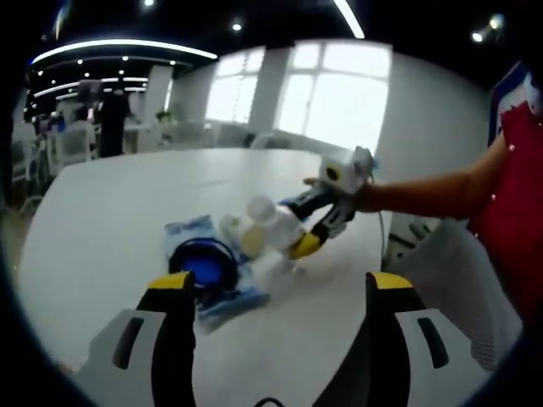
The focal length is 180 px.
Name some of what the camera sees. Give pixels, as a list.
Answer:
- table [110,212]

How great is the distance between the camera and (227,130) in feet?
8.460

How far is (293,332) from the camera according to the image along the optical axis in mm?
187

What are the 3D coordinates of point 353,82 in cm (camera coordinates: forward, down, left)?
(206.1, -169.5, -108.5)

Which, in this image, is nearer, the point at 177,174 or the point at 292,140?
the point at 177,174

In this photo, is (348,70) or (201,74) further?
(201,74)

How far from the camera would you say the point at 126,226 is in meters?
0.279

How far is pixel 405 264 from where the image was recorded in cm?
26.9

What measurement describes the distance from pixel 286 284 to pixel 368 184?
0.734ft

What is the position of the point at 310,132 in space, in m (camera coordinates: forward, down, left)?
(2.664, -1.040, -0.502)

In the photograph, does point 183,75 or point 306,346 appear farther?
point 183,75

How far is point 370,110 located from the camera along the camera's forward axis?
6.686ft

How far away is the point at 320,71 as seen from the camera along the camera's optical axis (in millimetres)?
2300

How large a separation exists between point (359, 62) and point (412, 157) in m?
1.585

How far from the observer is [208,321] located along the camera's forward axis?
17.5 centimetres

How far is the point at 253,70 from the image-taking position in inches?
119.05

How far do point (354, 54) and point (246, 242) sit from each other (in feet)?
9.914

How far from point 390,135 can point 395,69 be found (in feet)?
3.349
